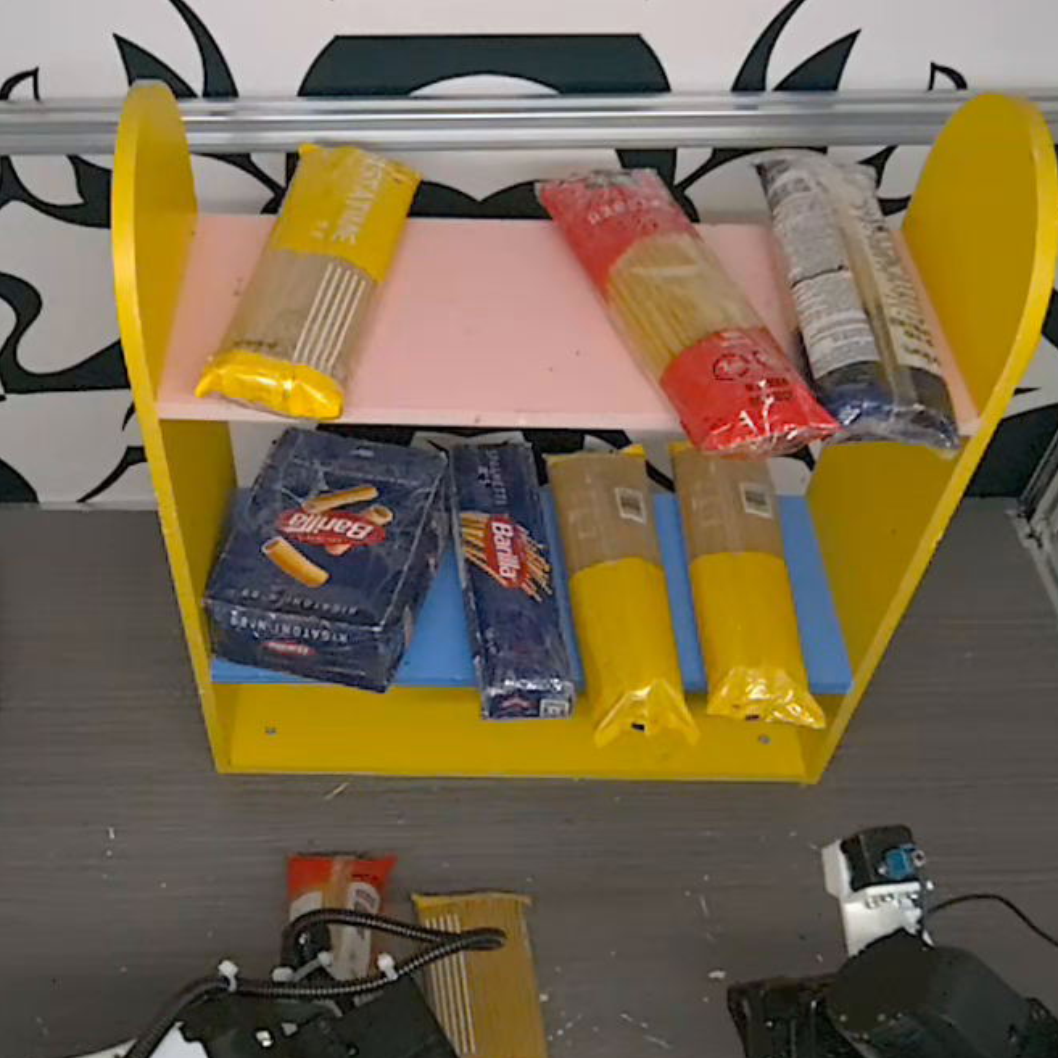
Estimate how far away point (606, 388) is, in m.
0.73
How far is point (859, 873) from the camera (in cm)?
64.6
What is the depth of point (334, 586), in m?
0.90
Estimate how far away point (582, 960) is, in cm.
92.4
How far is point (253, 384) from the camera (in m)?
0.69
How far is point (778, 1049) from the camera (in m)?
0.65
